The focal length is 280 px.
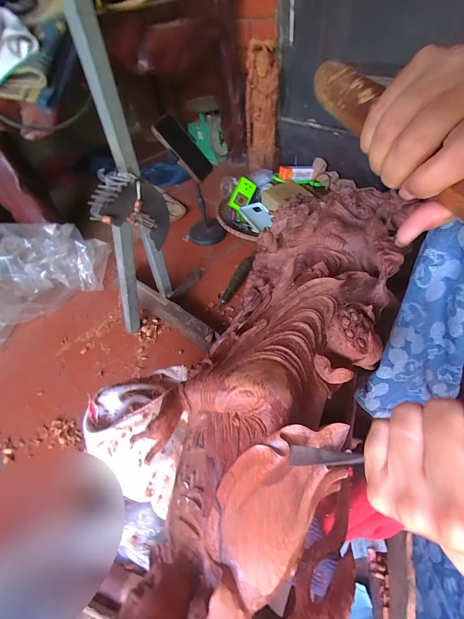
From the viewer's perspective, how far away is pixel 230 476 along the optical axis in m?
0.21

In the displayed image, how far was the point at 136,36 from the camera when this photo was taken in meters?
0.66

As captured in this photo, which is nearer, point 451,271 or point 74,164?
point 451,271

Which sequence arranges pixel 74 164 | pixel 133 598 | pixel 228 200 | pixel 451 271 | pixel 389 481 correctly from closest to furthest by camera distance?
pixel 389 481 → pixel 133 598 → pixel 451 271 → pixel 228 200 → pixel 74 164

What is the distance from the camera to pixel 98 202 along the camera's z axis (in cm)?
41.4

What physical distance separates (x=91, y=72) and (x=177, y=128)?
13.09 inches

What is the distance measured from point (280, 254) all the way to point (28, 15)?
67.5cm

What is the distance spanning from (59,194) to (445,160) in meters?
1.31

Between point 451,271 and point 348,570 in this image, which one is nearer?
point 348,570

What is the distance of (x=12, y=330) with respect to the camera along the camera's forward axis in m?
0.68

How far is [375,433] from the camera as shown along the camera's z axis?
15.5cm

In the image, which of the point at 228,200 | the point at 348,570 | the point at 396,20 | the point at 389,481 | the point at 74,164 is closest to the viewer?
the point at 389,481

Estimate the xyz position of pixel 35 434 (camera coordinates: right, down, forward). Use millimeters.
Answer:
(-365, 232, 527)

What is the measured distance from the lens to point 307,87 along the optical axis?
83.2cm

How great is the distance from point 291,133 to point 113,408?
1.00 meters

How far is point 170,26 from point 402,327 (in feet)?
2.74

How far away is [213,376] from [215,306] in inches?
17.91

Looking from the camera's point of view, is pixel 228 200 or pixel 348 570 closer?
pixel 348 570

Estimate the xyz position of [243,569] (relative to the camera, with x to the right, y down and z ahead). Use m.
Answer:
(0.007, 0.164, 0.180)

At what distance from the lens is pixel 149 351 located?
628 millimetres

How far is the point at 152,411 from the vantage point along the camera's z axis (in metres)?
0.37

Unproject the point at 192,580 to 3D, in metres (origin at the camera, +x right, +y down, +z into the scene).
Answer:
(-0.026, 0.177, 0.186)

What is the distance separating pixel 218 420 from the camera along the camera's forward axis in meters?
0.24
